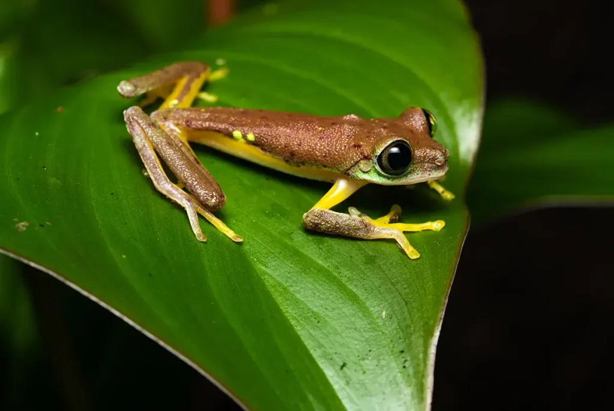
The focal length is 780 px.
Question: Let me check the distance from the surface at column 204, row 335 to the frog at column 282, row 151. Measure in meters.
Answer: 0.031

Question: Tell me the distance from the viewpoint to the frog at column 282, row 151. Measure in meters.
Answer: 0.100

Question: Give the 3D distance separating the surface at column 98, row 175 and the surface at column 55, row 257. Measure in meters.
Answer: 0.015

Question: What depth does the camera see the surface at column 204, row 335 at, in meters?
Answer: 0.077

